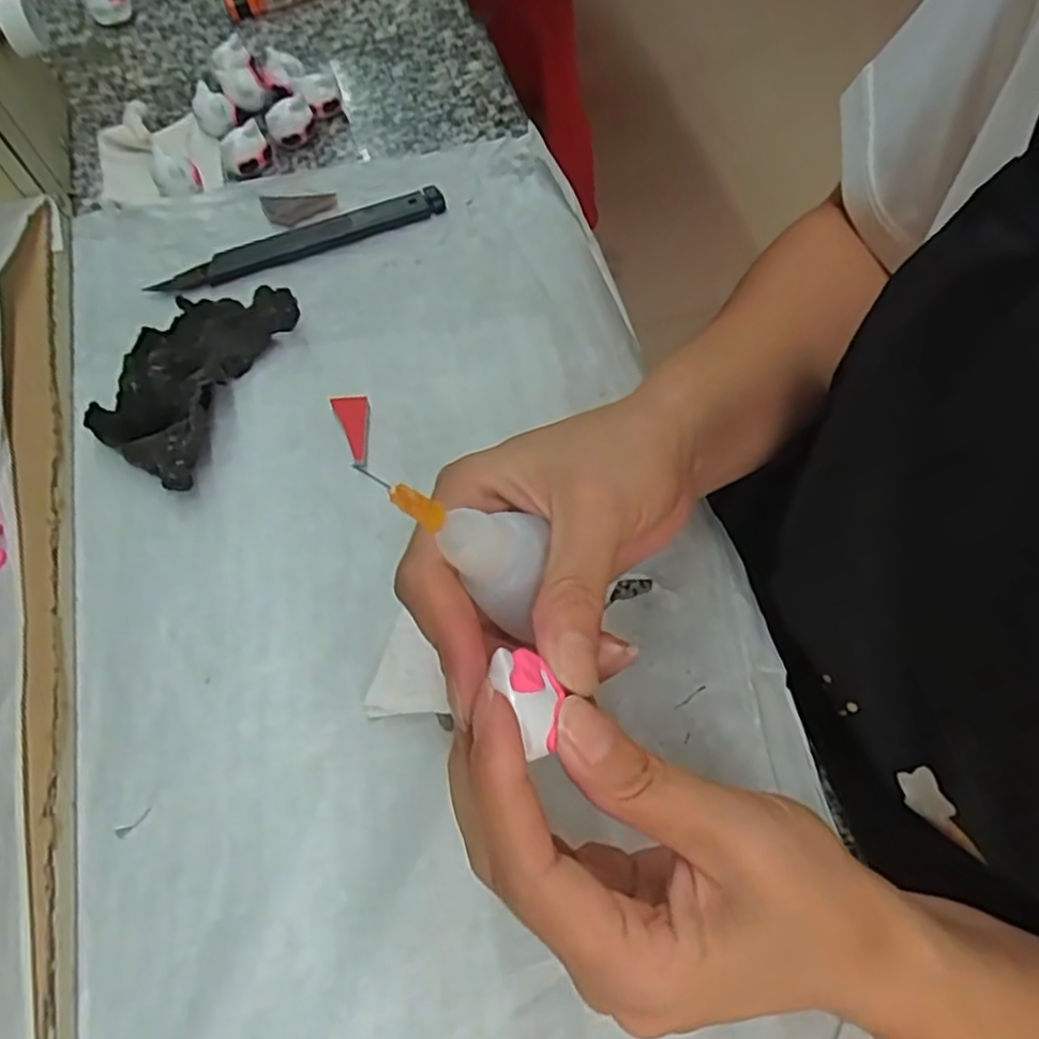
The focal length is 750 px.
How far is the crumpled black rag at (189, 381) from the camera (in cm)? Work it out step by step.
Opposite edges: (286, 288), (161, 484)
Actual size parallel to the image plane ~ 10.3 cm
Apparent size = sqrt((286 - 161)**2 + (484 - 288)**2) = 232 px
Distance = focal length * actual size / apparent size = 750 * 10.3 / 232 = 33.3 cm
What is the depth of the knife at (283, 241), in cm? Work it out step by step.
Opposite edges: (148, 291), (443, 198)
Actual size parallel to the image plane ~ 15.4 cm
Apparent size = sqrt((443 - 148)**2 + (291 - 198)**2) = 309 px
Distance = focal length * actual size / apparent size = 750 * 15.4 / 309 = 37.4 cm
